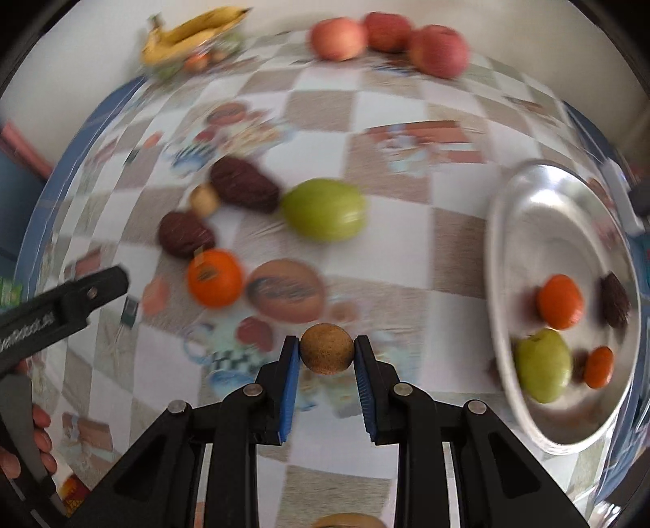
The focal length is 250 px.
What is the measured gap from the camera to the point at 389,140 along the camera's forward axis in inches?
6.93

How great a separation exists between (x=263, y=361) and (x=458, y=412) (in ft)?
0.36

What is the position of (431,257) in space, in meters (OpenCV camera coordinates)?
(0.069, -0.014, 0.150)

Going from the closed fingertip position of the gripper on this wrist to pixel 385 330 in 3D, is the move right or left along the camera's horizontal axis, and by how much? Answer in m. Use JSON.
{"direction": "right", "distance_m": 0.035}

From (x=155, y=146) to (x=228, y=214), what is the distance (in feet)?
0.55

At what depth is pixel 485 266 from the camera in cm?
14.5

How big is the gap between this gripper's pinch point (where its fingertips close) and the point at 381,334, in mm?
35

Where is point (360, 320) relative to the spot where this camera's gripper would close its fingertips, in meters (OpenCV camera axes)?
(0.020, -0.012, 0.015)

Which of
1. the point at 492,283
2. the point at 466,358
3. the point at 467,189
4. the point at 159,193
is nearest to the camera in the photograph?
the point at 492,283

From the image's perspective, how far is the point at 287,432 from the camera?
0.07 metres

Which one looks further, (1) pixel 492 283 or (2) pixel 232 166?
(2) pixel 232 166

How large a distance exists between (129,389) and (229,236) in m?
0.15

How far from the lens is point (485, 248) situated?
5.85 inches

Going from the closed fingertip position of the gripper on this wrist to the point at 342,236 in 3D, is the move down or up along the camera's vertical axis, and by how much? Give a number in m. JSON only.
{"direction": "up", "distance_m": 0.060}

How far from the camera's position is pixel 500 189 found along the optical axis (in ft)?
0.41

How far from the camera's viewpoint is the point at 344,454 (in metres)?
0.12

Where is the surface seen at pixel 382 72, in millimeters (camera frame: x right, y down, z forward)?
(67, -237, 206)

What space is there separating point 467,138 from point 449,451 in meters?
0.24

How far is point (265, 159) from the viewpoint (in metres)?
0.18

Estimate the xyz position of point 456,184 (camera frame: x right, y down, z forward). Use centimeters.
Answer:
(10.2, -7.3, 16.3)

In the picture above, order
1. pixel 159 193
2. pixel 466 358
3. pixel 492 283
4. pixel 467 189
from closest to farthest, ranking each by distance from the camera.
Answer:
pixel 492 283 → pixel 466 358 → pixel 467 189 → pixel 159 193

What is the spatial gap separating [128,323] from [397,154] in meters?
0.26

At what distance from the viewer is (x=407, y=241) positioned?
15.5 centimetres

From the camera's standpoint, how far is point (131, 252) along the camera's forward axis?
0.17 metres

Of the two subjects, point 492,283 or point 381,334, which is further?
point 381,334

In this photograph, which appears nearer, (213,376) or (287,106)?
(213,376)

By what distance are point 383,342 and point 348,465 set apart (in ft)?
0.26
